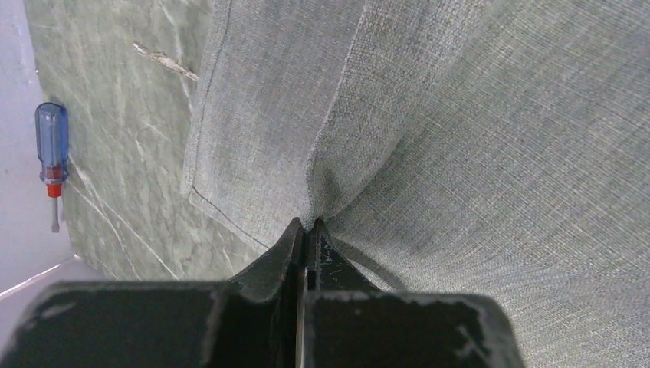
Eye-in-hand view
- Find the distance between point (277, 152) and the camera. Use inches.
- The distance from the camera to point (277, 152) is 7.6 inches.
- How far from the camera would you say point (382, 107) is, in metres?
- Point (382, 107) lies at roughly 0.140 metres from the camera.
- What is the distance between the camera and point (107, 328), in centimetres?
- In this image, the depth of point (107, 328) is roughly 3.1 centimetres.
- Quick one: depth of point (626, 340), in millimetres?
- Relative to the camera, point (626, 340) sits at a depth of 127 millimetres.
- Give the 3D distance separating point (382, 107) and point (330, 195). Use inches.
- The actual distance between point (382, 107) and point (330, 195) is close to 1.9 inches.
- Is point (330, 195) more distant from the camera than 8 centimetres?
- yes
